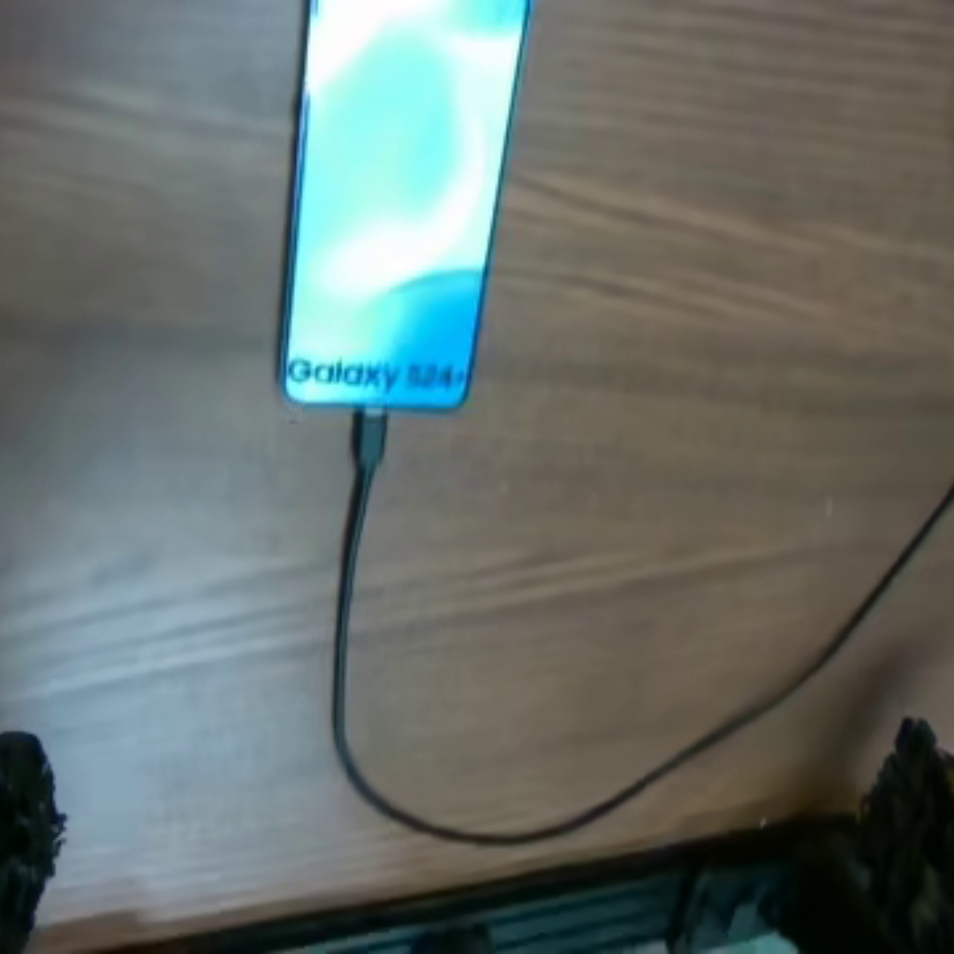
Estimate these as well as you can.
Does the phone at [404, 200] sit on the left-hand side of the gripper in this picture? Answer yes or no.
Yes.
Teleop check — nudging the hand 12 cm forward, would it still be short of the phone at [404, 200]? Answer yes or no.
Yes.
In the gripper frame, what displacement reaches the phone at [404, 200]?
Left 2.5 cm, up 2.6 cm and forward 24.9 cm.
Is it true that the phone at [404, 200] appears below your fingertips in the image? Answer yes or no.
No.
